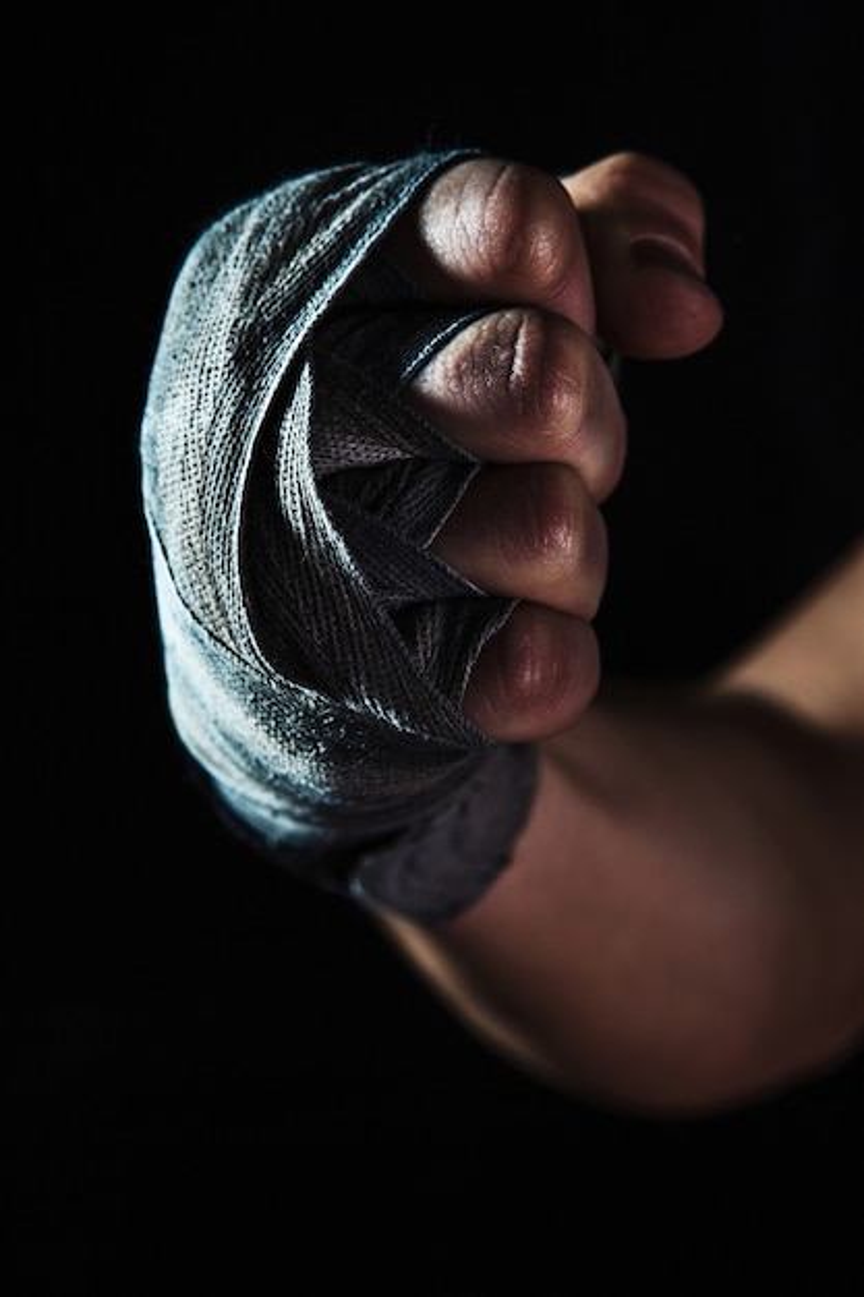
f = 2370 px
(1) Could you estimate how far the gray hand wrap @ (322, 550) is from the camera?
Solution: 14.6 in or so.
